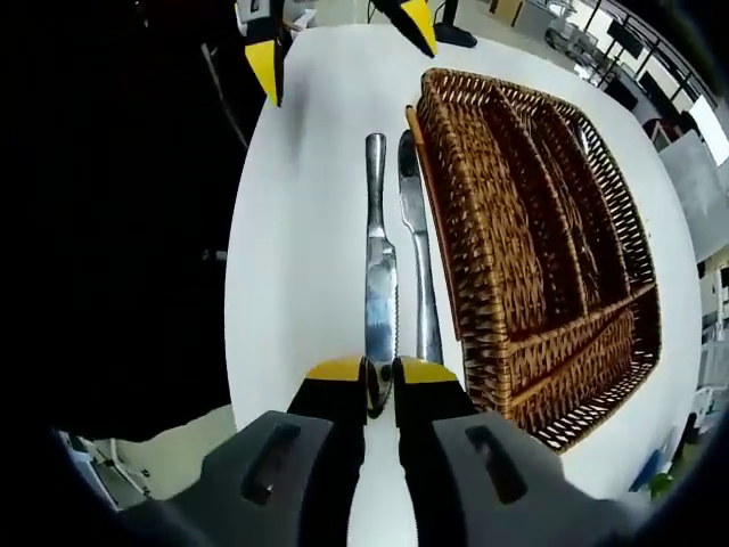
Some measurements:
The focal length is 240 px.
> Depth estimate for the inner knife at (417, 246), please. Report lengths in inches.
About 7.2 in from the camera.
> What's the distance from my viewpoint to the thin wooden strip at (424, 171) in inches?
It's roughly 7.9 in from the lens.
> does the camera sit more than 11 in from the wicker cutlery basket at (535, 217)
no
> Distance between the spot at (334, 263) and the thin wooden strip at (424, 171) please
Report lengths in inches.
Best guess: 4.4 in.
